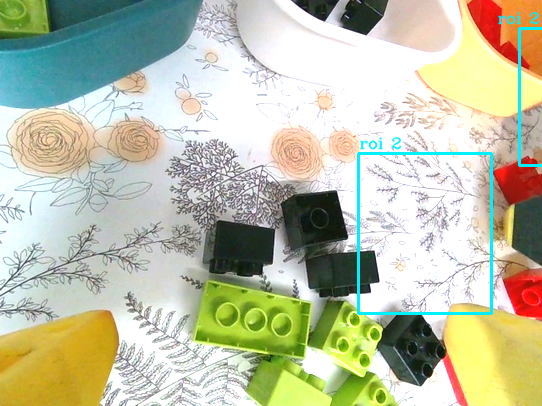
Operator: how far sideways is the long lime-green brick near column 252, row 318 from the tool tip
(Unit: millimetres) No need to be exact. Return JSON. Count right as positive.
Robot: {"right_mm": -14}
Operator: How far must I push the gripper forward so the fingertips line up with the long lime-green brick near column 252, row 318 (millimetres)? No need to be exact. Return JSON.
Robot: {"estimate_mm": 68}
